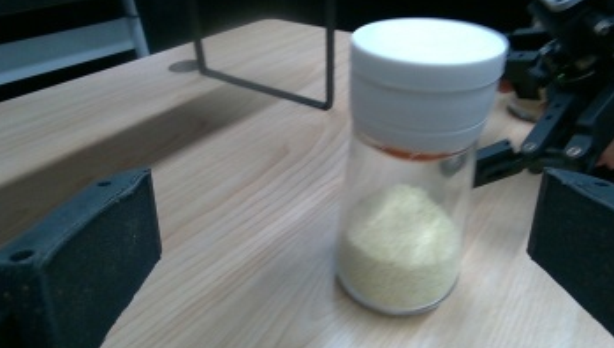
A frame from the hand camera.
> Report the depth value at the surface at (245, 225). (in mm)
Roughly 270 millimeters.
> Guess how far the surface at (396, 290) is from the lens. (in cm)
Roughly 20.7 centimeters.
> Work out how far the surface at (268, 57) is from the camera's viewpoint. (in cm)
Roughly 56.2 centimeters.
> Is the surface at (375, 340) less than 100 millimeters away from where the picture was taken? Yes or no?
No.
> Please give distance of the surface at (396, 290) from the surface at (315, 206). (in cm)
Roughly 10.0 centimeters.
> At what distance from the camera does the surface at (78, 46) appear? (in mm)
Roughly 1581 millimeters.
